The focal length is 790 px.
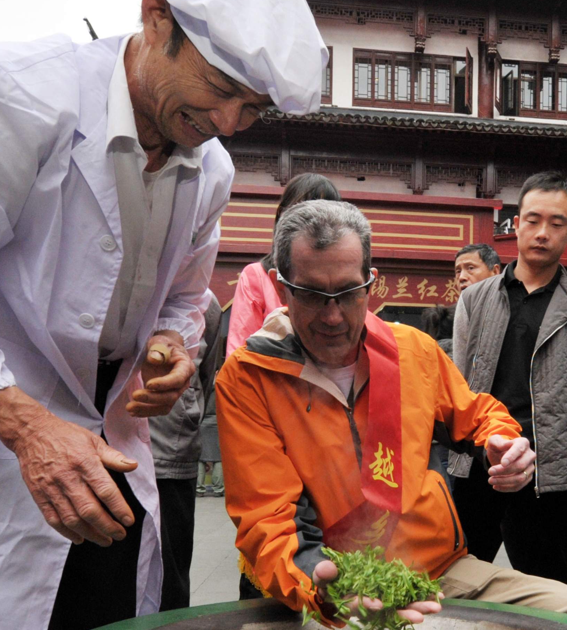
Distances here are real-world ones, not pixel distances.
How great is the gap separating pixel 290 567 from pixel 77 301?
0.71 meters

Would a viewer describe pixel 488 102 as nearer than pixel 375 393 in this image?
No

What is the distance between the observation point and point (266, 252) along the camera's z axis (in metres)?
9.95

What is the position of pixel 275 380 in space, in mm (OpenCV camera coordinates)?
(-21, 169, 2019)

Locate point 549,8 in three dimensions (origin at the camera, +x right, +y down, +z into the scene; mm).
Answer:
(5154, -5930, 15295)

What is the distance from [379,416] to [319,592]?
0.56 metres

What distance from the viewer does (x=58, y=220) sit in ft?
5.20

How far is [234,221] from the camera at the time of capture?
10.4 metres

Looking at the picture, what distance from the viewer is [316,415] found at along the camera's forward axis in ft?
6.55

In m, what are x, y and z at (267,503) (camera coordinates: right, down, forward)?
(-0.04, 0.44, 1.82)

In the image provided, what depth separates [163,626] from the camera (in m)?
1.58

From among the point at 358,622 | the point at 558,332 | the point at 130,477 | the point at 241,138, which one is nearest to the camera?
the point at 358,622

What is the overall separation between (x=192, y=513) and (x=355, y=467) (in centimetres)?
142

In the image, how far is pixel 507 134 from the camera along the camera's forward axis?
13.3 meters

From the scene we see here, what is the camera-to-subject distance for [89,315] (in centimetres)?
166

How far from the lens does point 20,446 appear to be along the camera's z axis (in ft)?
4.43

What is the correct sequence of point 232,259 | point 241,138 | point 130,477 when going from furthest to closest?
point 241,138, point 232,259, point 130,477

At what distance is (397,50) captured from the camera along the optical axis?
14914mm

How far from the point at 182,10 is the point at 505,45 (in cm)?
1546

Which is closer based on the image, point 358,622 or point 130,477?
point 358,622

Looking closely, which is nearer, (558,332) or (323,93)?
(558,332)

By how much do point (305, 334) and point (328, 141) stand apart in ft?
38.4

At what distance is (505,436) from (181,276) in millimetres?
936
